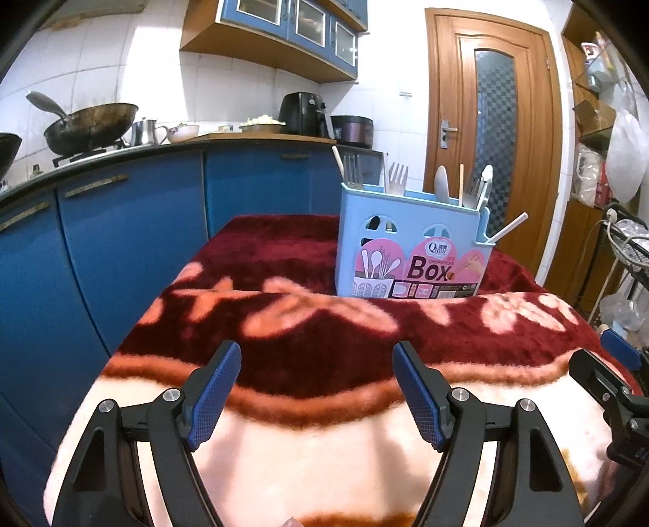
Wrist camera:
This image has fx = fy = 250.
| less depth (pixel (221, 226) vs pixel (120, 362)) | pixel (120, 362) |
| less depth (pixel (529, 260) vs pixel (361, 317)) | pixel (361, 317) |
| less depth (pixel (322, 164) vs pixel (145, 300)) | pixel (145, 300) |
